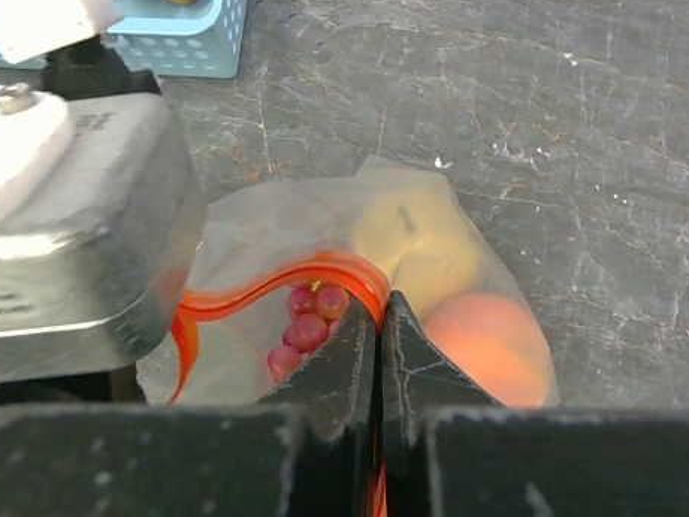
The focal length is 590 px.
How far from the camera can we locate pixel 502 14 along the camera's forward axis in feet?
1.379

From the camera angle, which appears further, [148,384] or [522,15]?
[522,15]

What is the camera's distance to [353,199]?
38.2 centimetres

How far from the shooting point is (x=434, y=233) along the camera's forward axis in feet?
1.195

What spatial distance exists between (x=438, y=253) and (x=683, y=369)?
17.8 centimetres

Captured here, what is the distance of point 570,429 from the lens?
1.30 inches

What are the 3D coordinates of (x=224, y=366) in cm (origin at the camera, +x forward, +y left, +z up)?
(36.5, 7.2, -6.6)

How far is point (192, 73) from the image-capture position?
418mm

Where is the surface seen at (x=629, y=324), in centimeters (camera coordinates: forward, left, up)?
(37.2, -18.8, -4.4)

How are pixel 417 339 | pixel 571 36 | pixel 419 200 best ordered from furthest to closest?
pixel 571 36 → pixel 419 200 → pixel 417 339

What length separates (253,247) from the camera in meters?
0.373

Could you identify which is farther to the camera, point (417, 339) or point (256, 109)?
point (256, 109)

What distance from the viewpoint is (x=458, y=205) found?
0.392 m

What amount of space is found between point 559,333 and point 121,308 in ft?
1.122

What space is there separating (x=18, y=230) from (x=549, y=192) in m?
0.370

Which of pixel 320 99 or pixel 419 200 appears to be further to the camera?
pixel 320 99

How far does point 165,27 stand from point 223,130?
3.46 inches

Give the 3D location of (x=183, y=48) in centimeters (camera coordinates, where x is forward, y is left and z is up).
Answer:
(37.8, 10.4, 13.6)

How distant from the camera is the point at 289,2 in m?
0.432

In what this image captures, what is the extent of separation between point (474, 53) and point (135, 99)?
0.370m

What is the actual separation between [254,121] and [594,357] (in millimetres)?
280

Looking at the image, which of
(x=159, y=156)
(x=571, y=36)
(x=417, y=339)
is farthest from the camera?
(x=571, y=36)

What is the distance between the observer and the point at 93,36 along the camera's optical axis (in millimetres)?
102
